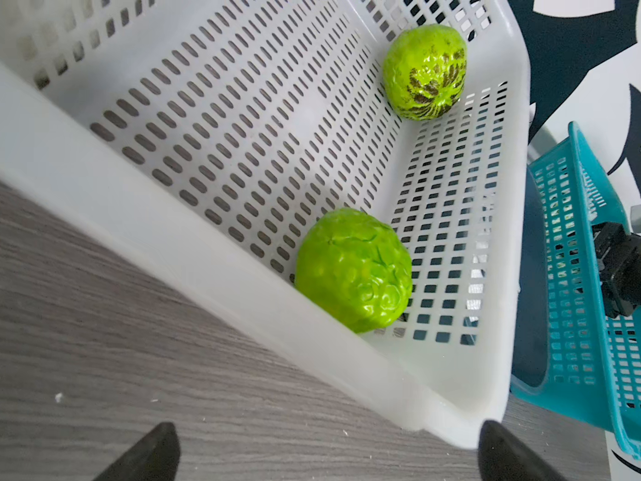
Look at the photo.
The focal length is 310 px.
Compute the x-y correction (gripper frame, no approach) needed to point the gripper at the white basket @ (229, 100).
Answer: 6.0 centimetres left, 8.7 centimetres up
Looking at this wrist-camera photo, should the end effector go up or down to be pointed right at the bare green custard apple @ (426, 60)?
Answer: Up
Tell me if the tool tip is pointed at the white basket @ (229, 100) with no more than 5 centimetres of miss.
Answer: No
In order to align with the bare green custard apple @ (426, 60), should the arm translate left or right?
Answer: Right
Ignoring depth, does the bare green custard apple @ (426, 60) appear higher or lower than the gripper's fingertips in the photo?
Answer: Higher
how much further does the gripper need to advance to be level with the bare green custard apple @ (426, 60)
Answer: Approx. 24.2 centimetres
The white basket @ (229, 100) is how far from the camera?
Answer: Approx. 20.4 centimetres
